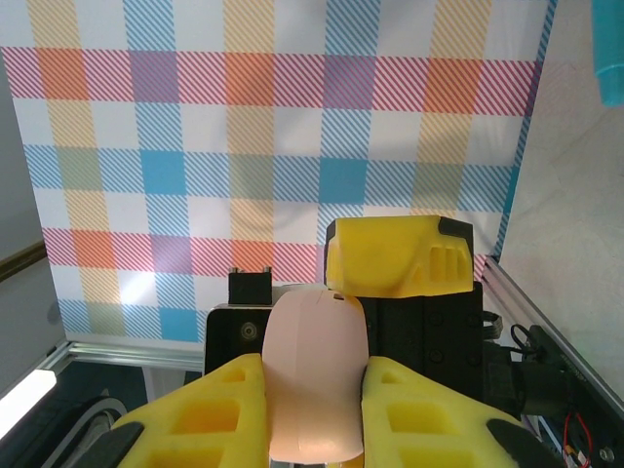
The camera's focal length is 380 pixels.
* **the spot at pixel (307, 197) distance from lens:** 73.9 cm.
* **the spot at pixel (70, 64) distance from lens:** 69.6 cm.
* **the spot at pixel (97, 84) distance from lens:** 70.3 cm.
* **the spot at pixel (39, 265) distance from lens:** 187.3 cm.
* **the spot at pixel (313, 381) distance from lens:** 8.7 cm.
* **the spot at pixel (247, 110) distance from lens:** 69.3 cm.
